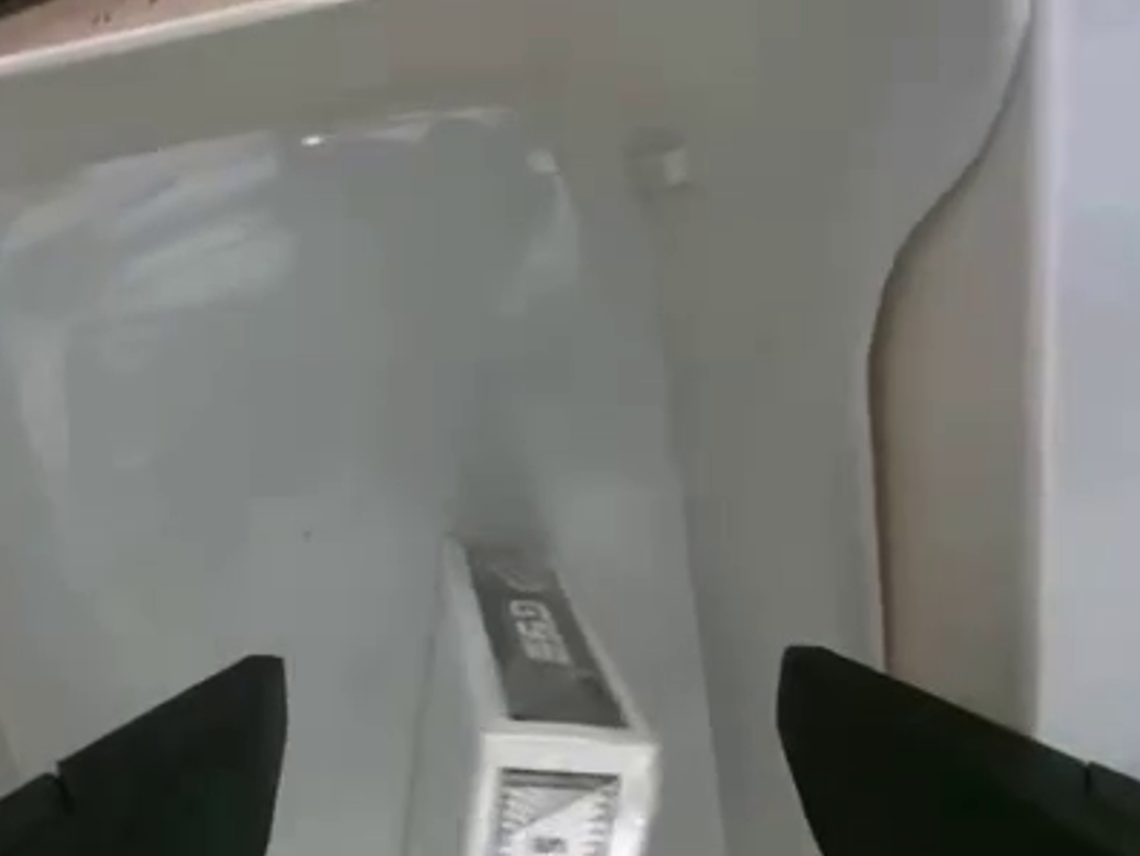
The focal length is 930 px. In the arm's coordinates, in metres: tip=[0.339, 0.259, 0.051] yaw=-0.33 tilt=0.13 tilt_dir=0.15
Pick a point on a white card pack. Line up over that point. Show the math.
White card pack: pixel (541, 797)
Going straight down, the gripper lands at: (527, 680)
Offset right in the picture: about -0.003 m
Offset up in the picture: about -0.001 m
Picture right, in the arm's axes = (cos(yaw), sin(yaw)) = (cos(-0.33), sin(-0.33)) = (0.946, -0.324)
Picture up, in the arm's axes = (-sin(yaw), cos(yaw)) = (0.324, 0.946)
Move = offset right * picture right + offset up * picture up = -0.003 * (0.946, -0.324) + (-0.001) * (0.324, 0.946) = (-0.003, 0.000) m
New position = tip + move = (0.339, 0.259) + (-0.003, 0.000) = (0.336, 0.259) m
Length of the move = sqrt((-0.003)^2 + 0.000^2) = 0.003 m
Lined up to begin with (within 0.02 m)? 0.003 < 0.02, so yes
